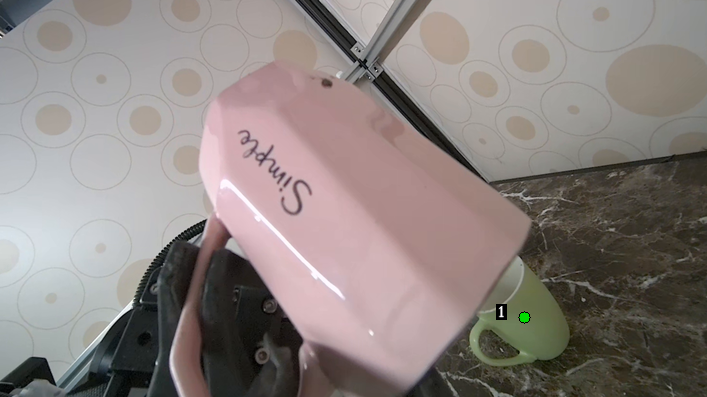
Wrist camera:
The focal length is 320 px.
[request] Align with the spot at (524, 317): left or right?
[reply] right
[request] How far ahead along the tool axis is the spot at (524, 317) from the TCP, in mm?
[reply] 189
